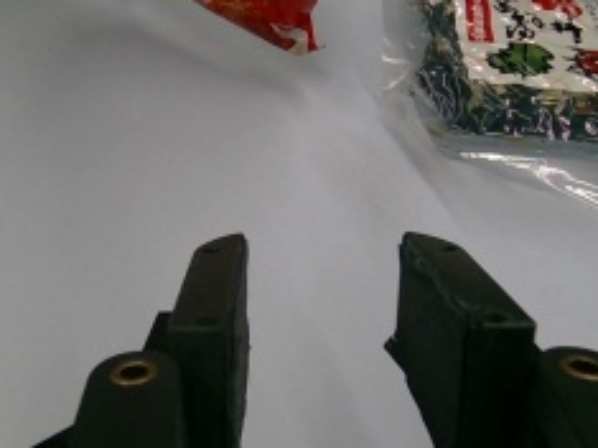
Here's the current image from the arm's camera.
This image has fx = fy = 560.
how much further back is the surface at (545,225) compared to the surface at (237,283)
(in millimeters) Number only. 157
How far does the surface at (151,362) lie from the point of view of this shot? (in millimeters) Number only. 70
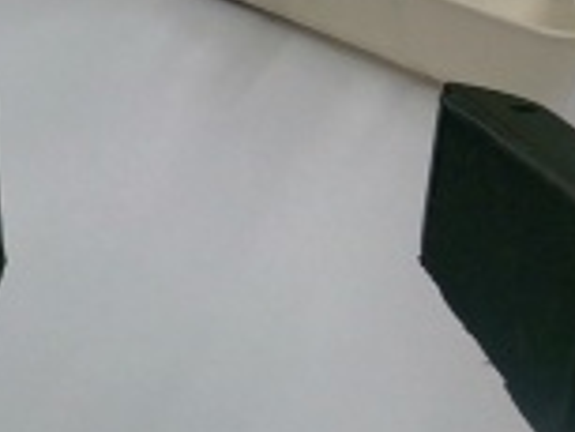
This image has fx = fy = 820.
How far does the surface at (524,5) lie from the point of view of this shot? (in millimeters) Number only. 473
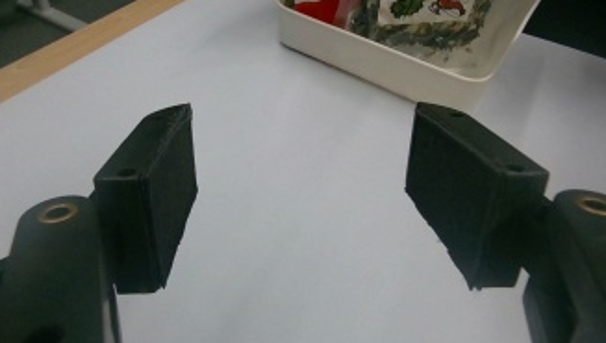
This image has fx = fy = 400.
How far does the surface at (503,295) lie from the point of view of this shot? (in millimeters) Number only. 272
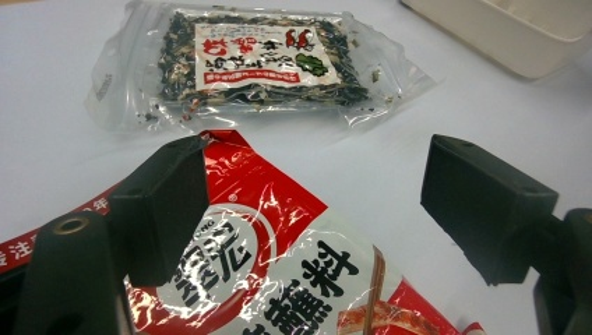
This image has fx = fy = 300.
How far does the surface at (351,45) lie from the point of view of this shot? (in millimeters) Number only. 304
